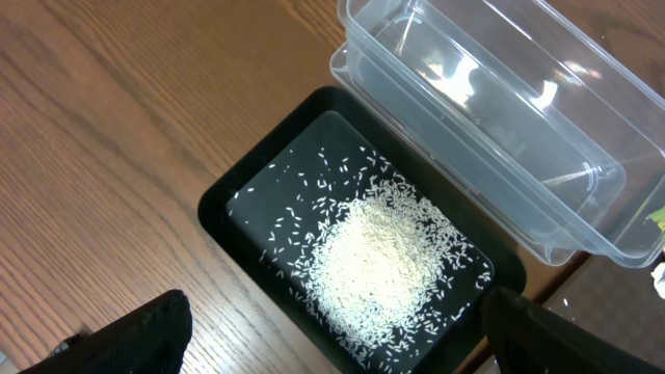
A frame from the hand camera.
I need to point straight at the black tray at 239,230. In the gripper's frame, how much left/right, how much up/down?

9.5cm left, 11.4cm down

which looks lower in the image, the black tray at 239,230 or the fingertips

the fingertips

